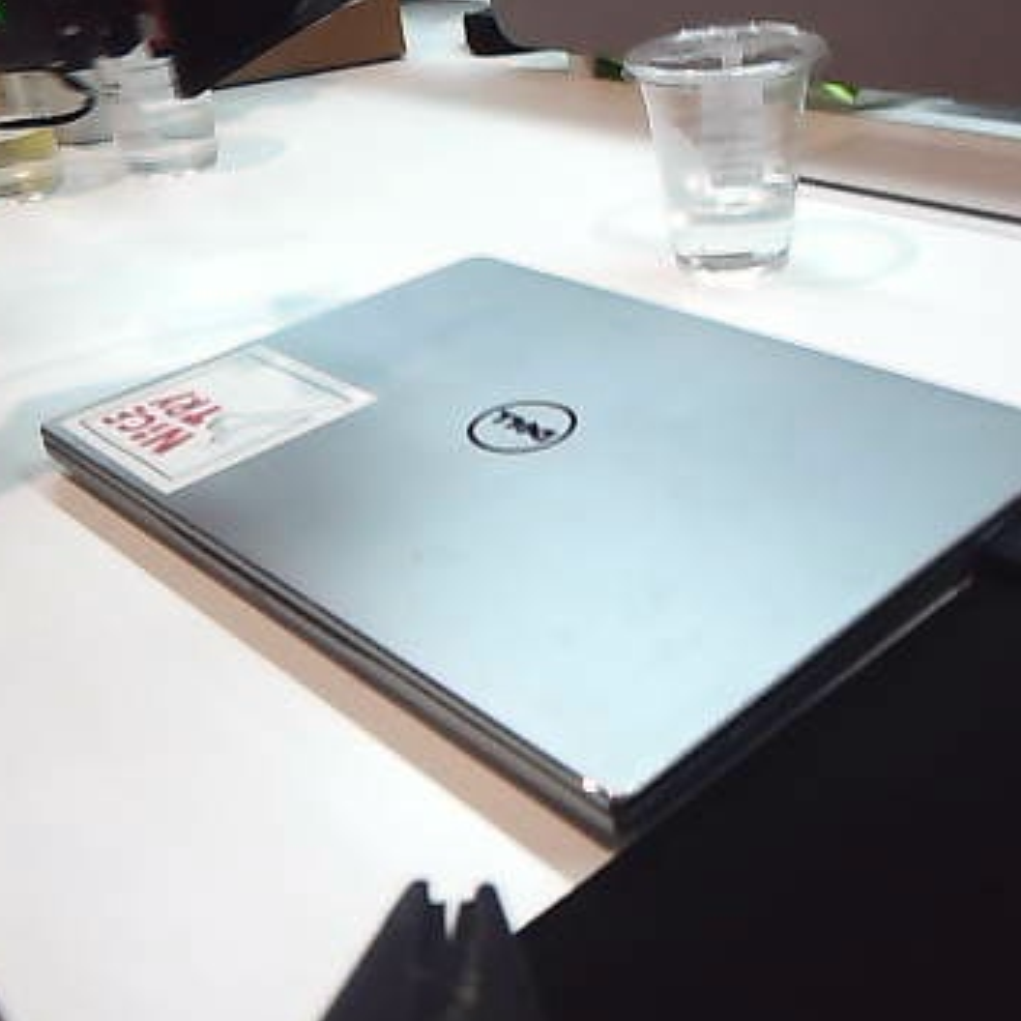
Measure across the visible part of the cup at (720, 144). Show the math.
Real size ≈ 12.1 cm
Edges: (714, 272), (726, 23)
Apparent size = sqrt((726 - 714)^2 + (272 - 23)^2) = 249 px
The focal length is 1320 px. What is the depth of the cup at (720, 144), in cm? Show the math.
Distance = focal length * real size / apparent size = 1320 * 12.1 / 249 = 64.1 cm
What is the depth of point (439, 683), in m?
0.351
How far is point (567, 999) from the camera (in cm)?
27.2
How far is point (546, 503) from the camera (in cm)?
42.6
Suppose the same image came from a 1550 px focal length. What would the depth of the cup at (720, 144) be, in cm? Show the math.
Distance = focal length * real size / apparent size = 1550 * 12.1 / 249 = 75.3 cm
